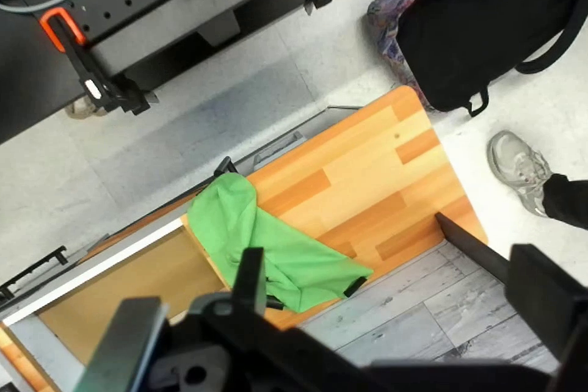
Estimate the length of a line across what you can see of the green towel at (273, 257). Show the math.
Real span ~ 26.2 cm
Edges: (194, 200), (330, 299)
Span in the image = sqrt((330 - 194)**2 + (299 - 200)**2) = 168 px
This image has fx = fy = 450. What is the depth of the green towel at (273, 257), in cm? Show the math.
Depth = focal length * real span / span in the image = 450 * 26.2 / 168 = 70.2 cm
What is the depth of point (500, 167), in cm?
121.0
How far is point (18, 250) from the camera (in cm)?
125.3
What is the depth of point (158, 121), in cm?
119.5
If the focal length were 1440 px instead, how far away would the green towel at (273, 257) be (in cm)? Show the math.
Depth = focal length * real span / span in the image = 1440 * 26.2 / 168 = 224.6 cm
